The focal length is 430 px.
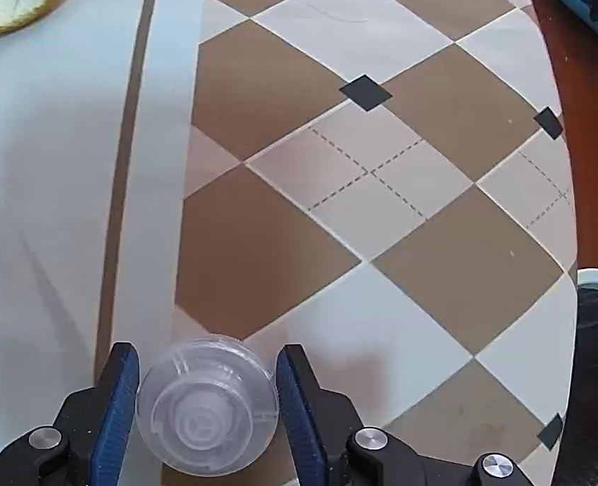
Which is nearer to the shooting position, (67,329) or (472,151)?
(67,329)

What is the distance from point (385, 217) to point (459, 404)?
0.069 m

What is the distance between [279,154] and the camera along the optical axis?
14.2cm

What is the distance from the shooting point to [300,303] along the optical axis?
13.6 cm

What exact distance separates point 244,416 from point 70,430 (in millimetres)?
55

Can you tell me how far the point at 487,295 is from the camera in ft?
0.471

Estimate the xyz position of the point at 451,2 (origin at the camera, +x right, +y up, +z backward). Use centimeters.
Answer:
(7.2, 10.3, -16.2)

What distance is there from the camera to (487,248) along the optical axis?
5.75 inches

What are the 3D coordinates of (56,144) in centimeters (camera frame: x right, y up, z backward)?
(-8.4, 3.6, -13.3)

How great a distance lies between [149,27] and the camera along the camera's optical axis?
0.144m

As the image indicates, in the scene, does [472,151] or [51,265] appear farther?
[472,151]

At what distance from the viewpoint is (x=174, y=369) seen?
121 millimetres

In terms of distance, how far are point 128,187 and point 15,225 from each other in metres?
0.044

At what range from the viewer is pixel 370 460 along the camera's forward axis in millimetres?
77

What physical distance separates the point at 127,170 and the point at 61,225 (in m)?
0.030

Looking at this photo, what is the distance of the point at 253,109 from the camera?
14.3 centimetres

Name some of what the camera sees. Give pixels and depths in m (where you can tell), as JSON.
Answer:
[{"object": "small clear plastic cup", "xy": [206, 414]}, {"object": "tablecloth", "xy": [351, 103], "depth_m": 0.148}]
